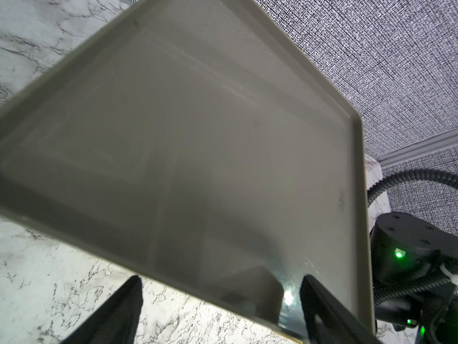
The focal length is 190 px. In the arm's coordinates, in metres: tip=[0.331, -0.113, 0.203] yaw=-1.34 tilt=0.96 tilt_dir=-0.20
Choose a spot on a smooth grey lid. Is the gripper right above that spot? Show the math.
Smooth grey lid: at (177, 152)
Where the gripper would land: (216, 282)
Offset right in the picture ~ -0.026 m
Offset up in the picture ~ 0.059 m
Picture right, in the arm's axes = (cos(yaw), sin(yaw)) = (cos(-1.34), sin(-1.34)) = (0.229, -0.973)
Picture up, in the arm's axes = (-sin(yaw), cos(yaw)) = (0.973, 0.229)
Move = offset right * picture right + offset up * picture up = -0.026 * (0.229, -0.973) + 0.059 * (0.973, 0.229) = (0.051, 0.039) m
New position = tip + move = (0.331, -0.113) + (0.051, 0.039) = (0.382, -0.074) m
Length of the move = sqrt(0.051**2 + 0.039**2) = 0.064 m
Lined up (within 0.02 m)? 0.064 >= 0.02, so no
